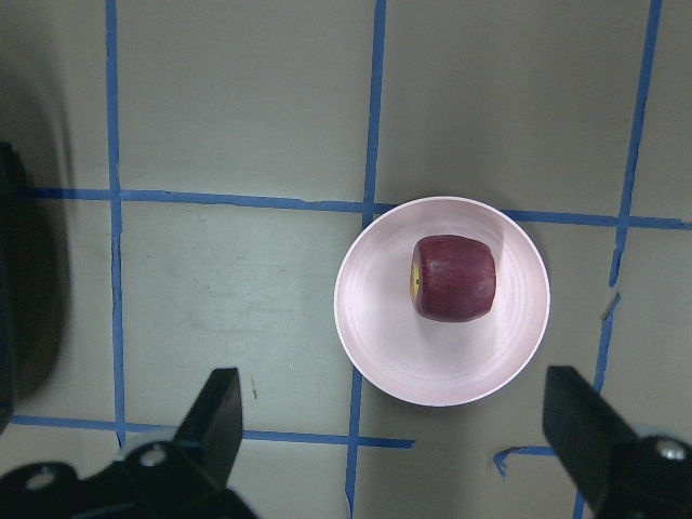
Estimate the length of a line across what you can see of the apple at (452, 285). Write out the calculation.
Physical span ≈ 7.2 cm
Edge pixels: (452, 235), (452, 322)
Span in pixels = 322 - 235 = 87 px
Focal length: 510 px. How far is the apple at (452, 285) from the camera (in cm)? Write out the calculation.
Distance = focal length * physical span / span in pixels = 510 * 7.2 / 87 = 42.2 cm
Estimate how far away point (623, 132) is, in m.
0.453
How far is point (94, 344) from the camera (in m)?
0.497
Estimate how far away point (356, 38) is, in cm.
44.3
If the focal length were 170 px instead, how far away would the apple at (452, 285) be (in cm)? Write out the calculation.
Distance = focal length * physical span / span in pixels = 170 * 7.2 / 87 = 14.1 cm
